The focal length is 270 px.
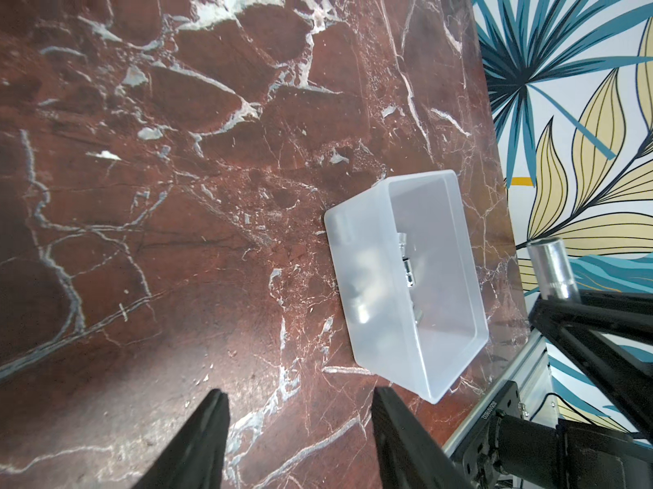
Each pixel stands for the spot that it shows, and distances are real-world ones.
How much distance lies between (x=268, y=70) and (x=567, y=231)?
2.042ft

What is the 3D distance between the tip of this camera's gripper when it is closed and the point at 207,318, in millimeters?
95

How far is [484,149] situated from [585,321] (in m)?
0.427

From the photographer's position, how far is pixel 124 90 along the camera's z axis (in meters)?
0.146

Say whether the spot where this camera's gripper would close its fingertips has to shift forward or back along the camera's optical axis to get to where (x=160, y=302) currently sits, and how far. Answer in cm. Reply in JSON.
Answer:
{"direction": "forward", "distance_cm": 5.2}

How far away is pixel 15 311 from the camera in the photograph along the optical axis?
0.108 m

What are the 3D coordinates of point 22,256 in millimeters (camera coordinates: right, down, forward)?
(-139, 5, 111)

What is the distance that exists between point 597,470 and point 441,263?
0.809 feet

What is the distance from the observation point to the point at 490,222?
0.503 metres

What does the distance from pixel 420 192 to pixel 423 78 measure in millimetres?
216

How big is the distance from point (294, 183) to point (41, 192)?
154 millimetres

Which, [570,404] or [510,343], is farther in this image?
[570,404]

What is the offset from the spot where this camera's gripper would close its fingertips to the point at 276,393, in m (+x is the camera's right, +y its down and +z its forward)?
(-0.026, 0.048, 0.096)

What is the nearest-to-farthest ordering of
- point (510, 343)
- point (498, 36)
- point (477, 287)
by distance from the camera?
1. point (477, 287)
2. point (510, 343)
3. point (498, 36)

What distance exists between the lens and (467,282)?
0.262 m

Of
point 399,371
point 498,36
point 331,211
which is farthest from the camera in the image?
point 498,36

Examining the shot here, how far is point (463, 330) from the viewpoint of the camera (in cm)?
27.1

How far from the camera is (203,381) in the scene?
0.158 meters

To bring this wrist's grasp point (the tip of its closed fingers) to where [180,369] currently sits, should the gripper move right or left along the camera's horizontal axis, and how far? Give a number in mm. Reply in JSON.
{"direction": "left", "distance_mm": 75}

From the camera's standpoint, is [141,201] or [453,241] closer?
[141,201]

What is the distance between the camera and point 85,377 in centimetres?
12.2

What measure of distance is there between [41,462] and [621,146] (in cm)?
77.0

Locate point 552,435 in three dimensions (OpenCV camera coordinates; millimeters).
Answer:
(263, 210, 350)

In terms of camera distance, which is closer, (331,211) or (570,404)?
(331,211)

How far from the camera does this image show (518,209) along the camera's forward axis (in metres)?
0.620

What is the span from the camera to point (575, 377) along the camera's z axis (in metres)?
0.599

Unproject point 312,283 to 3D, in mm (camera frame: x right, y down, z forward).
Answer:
(-13, 30, 224)
